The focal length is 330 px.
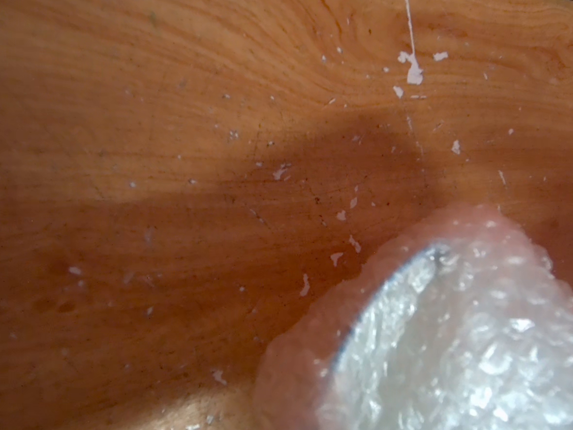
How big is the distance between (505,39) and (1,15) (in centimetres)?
22.9

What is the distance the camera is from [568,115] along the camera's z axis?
0.730ft

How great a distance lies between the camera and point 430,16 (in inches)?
6.38

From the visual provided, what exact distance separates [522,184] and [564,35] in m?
0.10

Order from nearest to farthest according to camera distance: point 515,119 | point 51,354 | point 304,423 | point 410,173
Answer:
point 304,423 → point 51,354 → point 410,173 → point 515,119

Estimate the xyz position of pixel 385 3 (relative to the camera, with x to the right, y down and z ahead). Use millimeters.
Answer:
(45, -89, 150)

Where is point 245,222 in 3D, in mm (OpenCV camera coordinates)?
(-15, 3, 122)

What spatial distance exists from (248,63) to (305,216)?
0.06 m

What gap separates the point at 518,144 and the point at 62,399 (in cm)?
25.0

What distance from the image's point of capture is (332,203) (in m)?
0.14

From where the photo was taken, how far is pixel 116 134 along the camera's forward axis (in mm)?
105

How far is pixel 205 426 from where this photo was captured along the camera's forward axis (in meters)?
0.12

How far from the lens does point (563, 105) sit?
21.9 cm

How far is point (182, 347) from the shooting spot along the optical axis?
11.2 centimetres

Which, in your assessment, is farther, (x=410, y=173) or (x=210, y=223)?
(x=410, y=173)

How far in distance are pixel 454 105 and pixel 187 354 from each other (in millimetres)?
168

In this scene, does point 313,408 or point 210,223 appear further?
point 210,223

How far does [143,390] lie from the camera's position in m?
0.11

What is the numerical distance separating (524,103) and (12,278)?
261mm

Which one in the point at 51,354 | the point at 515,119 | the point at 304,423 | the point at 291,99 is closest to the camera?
the point at 304,423

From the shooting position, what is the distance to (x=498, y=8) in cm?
18.6

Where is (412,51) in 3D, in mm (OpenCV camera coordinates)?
(61, -73, 157)

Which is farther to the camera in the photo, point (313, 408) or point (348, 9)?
point (348, 9)
